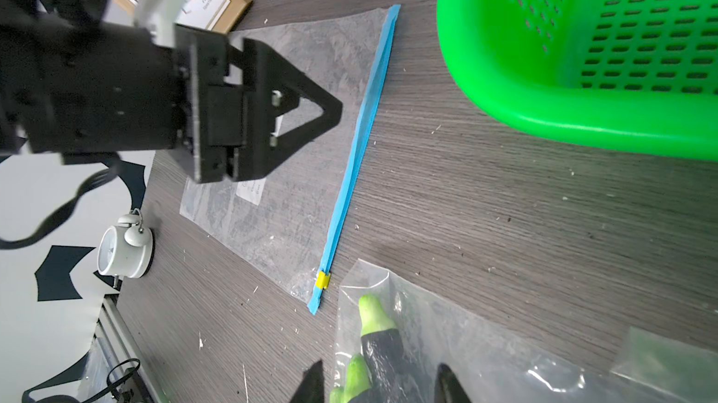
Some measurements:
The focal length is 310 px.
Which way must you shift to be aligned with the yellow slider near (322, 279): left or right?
left

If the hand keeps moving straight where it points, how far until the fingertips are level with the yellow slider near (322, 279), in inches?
6.0

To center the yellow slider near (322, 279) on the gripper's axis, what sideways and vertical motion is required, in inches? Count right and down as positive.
-2.2, 3.6

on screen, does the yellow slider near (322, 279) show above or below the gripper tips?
above

